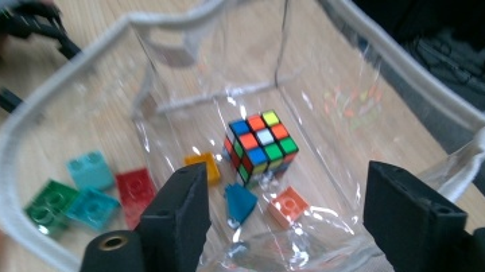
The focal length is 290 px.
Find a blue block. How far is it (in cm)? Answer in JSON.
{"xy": [89, 170], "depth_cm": 27.4}
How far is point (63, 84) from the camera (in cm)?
15.7
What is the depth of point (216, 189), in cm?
32.1
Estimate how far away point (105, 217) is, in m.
0.263
